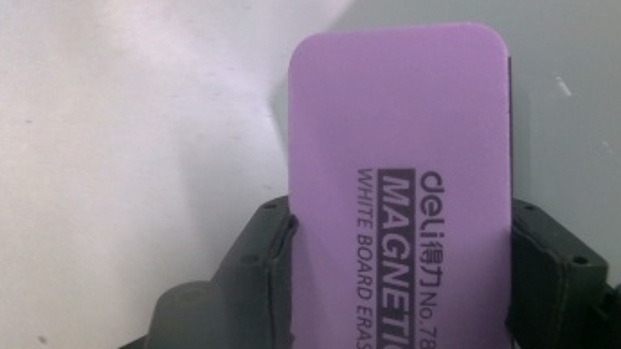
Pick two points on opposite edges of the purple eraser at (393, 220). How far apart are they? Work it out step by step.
Actual span ≈ 4.5 cm
Opposite edges: (299, 220), (510, 220)
Span in pixels = 510 − 299 = 211 px
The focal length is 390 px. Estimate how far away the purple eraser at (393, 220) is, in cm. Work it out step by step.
Depth = focal length × actual span / span in pixels = 390 × 4.5 / 211 = 8.3 cm
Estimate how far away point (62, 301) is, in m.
0.114
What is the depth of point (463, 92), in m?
0.082
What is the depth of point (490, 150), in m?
0.081
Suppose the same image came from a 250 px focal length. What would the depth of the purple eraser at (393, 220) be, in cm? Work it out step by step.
Depth = focal length × actual span / span in pixels = 250 × 4.5 / 211 = 5.3 cm
